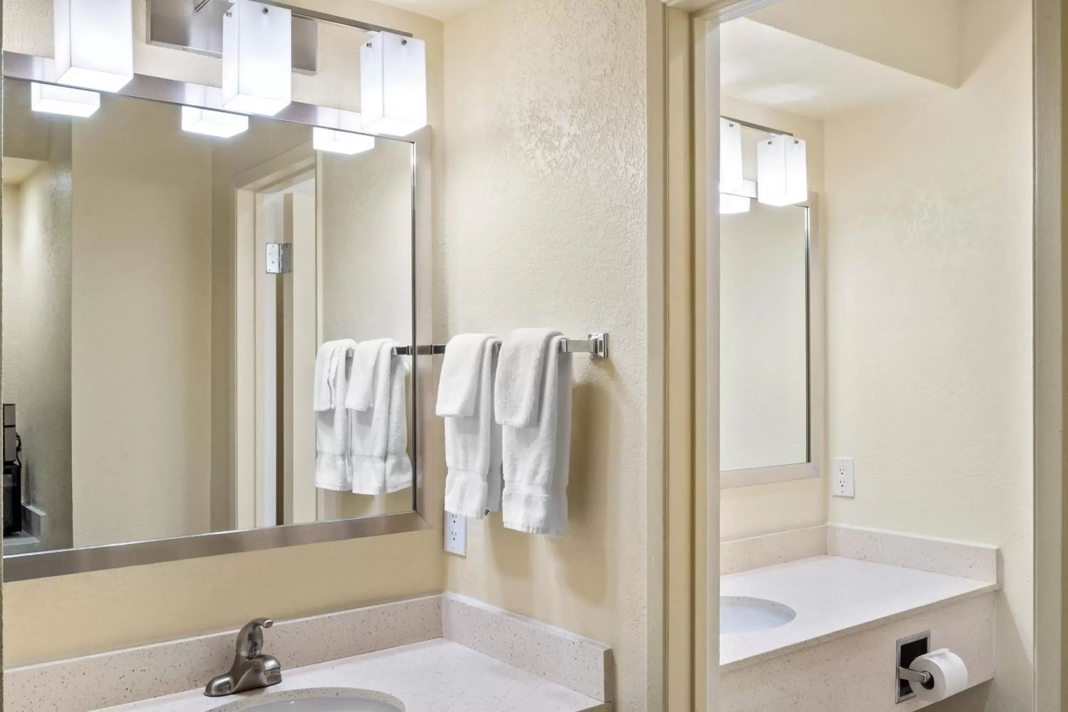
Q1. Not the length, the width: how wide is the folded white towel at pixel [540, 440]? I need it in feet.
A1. About 0.6 feet

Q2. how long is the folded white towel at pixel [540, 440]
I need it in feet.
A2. About 1.7 feet

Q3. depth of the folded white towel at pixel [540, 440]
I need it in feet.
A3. About 11.2 feet

